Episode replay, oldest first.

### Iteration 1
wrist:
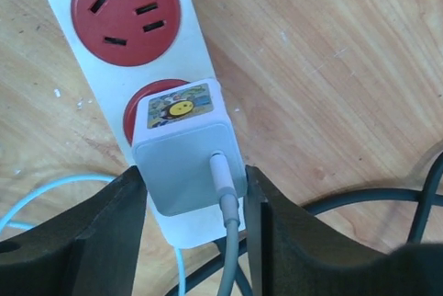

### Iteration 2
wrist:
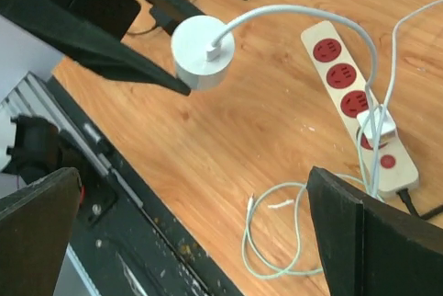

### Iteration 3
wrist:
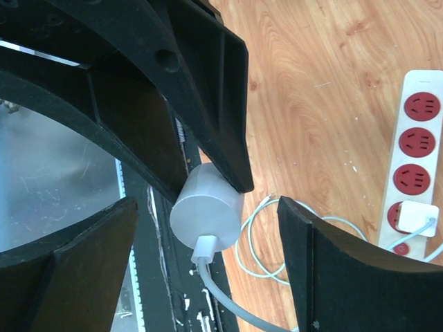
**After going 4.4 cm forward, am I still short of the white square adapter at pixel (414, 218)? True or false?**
true

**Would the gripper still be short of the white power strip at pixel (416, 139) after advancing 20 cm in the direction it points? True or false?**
false

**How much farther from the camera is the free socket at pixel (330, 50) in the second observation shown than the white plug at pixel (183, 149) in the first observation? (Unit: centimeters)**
39.6 cm

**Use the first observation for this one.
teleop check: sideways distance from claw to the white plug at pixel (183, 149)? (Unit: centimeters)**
left 0.2 cm

